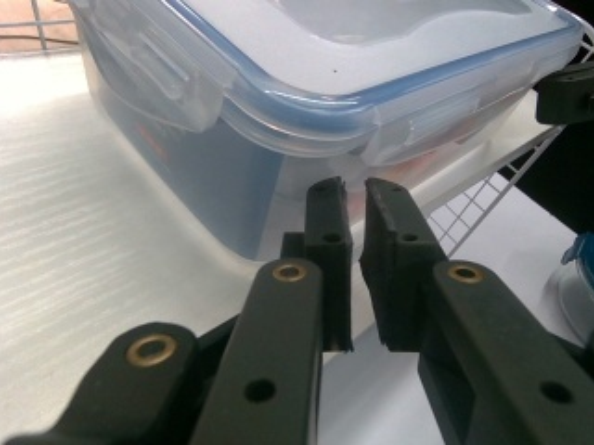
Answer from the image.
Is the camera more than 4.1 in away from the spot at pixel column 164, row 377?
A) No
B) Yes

A

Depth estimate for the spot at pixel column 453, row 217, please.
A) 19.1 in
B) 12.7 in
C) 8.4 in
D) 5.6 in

A

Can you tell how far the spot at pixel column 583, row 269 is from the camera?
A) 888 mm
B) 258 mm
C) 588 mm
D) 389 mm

D

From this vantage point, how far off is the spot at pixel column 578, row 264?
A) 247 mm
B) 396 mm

B

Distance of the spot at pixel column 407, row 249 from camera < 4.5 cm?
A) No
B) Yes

A

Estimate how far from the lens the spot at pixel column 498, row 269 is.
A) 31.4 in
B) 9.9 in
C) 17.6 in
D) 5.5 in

C

